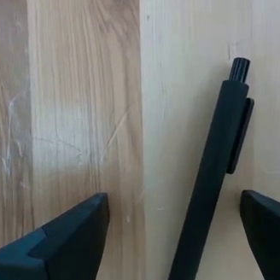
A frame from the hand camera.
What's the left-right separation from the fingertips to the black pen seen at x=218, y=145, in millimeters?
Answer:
My estimate is 16mm right.
